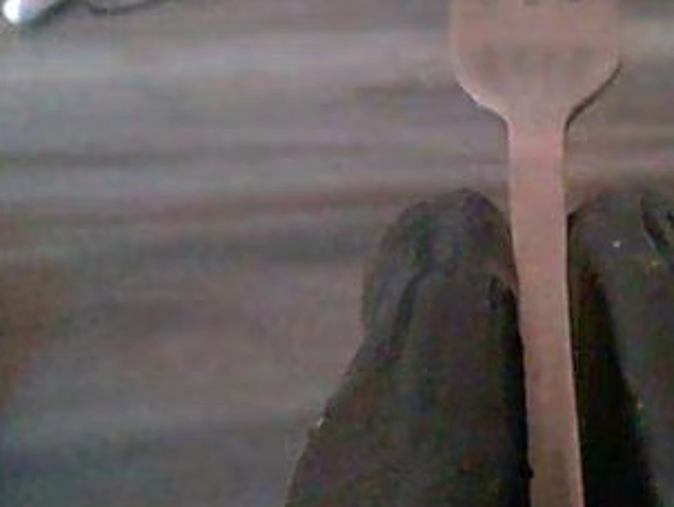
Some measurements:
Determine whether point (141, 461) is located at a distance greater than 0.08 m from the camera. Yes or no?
Yes.
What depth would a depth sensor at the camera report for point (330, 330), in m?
0.227
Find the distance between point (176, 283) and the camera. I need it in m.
0.244
